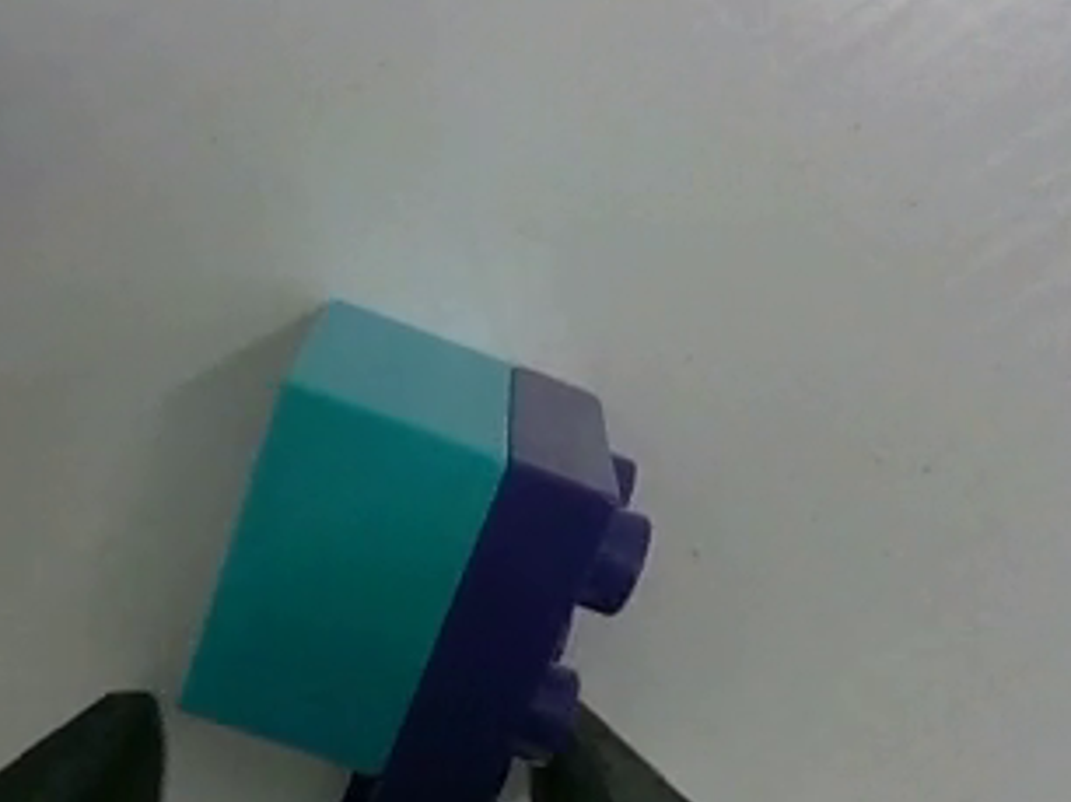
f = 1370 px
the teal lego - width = 0.019 meters
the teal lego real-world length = 0.040 meters
